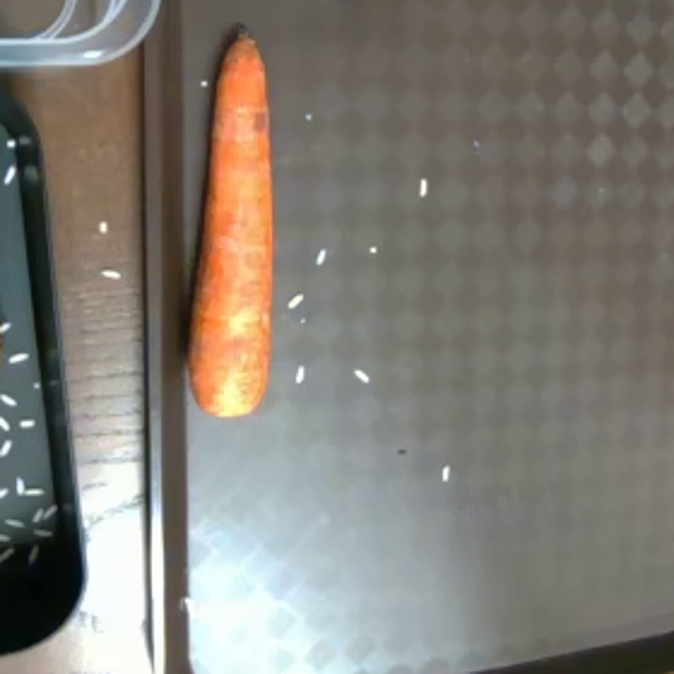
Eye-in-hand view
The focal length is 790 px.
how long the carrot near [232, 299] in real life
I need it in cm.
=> 13.4 cm.
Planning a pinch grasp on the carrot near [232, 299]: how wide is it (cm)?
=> 2.5 cm.
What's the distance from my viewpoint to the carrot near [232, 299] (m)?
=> 0.276 m.
